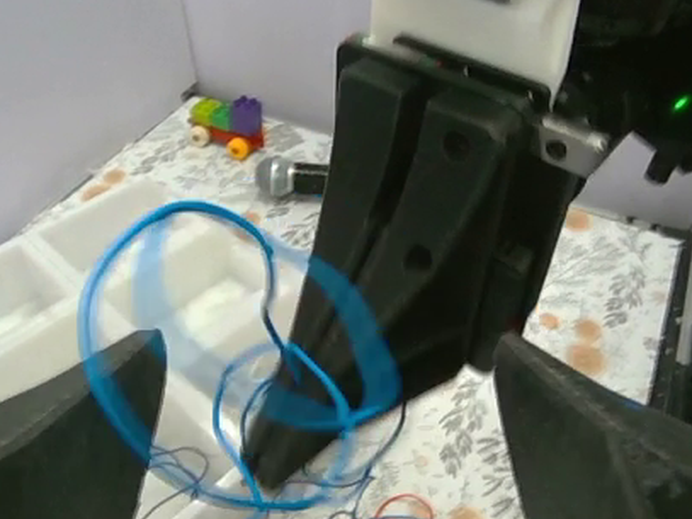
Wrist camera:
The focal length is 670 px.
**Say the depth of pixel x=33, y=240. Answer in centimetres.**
Its depth is about 66.2 cm.

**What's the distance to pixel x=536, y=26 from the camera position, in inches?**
The camera is 6.5 in from pixel x=536, y=26.

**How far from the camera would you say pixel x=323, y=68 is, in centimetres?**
93.1 cm or so.

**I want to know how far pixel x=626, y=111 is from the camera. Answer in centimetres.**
About 24.7 cm.

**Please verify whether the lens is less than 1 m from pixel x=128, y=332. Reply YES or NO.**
YES.

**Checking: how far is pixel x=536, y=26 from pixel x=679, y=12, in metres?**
About 0.103 m.

